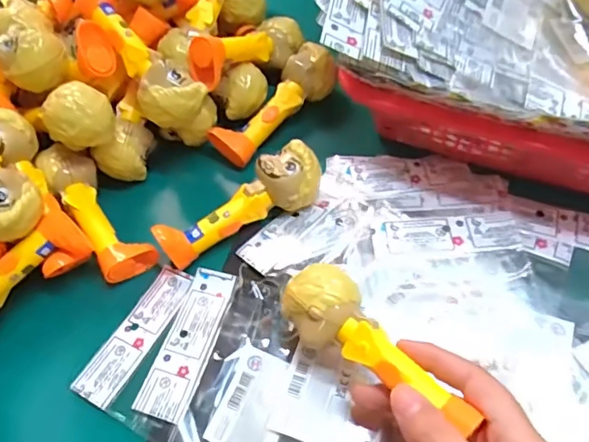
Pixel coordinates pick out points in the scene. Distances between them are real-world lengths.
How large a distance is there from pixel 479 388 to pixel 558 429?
77 millimetres

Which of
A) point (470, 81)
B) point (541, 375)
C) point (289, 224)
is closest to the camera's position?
point (541, 375)

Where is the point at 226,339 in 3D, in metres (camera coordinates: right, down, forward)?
(-0.043, 0.076, 0.327)

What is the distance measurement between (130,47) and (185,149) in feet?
0.297

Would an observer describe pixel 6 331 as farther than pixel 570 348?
Yes

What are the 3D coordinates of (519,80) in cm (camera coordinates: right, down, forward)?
(14.8, -9.3, 34.4)

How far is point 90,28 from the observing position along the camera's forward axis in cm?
36.7

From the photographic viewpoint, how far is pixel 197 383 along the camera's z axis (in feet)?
1.026

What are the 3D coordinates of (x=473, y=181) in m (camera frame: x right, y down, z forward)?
(0.133, -0.029, 0.385)

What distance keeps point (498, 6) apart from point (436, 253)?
18.0 centimetres

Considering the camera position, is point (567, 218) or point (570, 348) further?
point (567, 218)

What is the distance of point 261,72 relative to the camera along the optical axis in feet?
1.378

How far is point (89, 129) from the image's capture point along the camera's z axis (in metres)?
0.349

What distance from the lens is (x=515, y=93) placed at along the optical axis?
34.0 cm

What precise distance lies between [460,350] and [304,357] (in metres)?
0.095

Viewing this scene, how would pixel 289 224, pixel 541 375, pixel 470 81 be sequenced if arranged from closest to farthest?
1. pixel 541 375
2. pixel 470 81
3. pixel 289 224

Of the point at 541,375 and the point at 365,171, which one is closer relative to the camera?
the point at 541,375

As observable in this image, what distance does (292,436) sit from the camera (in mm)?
291

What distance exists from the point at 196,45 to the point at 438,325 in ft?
0.839

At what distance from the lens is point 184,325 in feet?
1.097

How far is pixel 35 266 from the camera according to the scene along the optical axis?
0.339m

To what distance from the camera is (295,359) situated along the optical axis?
31.5cm

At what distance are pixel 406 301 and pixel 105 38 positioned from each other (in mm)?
283
